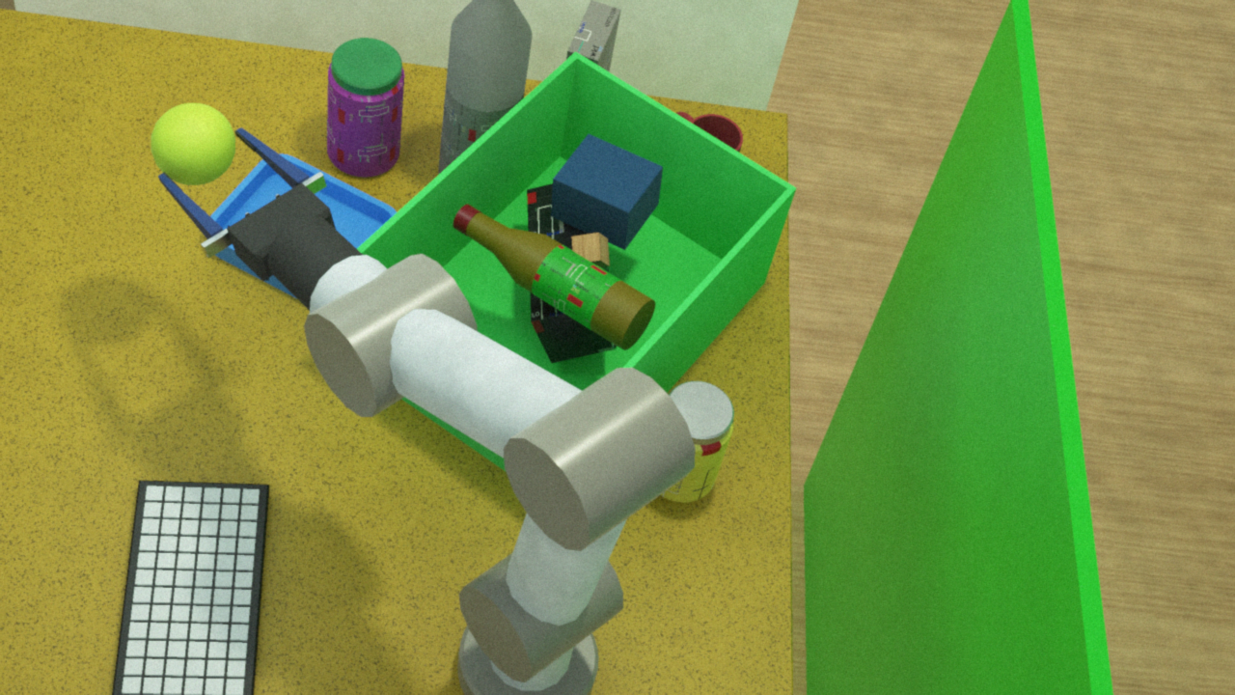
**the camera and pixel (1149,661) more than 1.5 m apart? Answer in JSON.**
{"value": true}

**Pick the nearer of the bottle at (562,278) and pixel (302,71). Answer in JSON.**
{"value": "bottle at (562,278)"}

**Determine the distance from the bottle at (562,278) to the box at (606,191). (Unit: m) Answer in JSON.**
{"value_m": 0.13}

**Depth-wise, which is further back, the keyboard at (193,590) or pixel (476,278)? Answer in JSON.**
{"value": "pixel (476,278)"}

